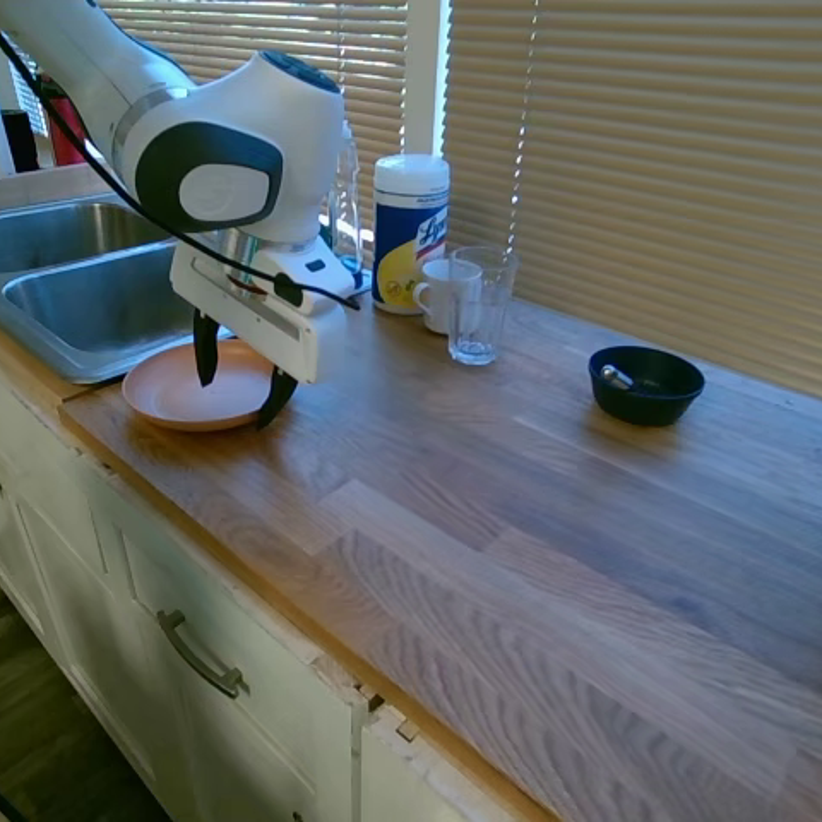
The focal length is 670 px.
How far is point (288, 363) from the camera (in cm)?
62.3
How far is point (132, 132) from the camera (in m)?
0.47
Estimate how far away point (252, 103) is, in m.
0.48
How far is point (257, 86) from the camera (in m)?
0.48
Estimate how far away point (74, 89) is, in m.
0.51
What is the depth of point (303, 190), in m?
0.53
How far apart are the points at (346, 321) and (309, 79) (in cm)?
19.9
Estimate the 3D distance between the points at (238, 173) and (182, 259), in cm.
19.8
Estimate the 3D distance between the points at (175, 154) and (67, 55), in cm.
12.5
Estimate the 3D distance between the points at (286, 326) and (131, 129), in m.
0.21
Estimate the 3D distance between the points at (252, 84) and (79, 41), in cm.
13.0
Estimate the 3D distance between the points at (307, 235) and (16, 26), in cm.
24.6
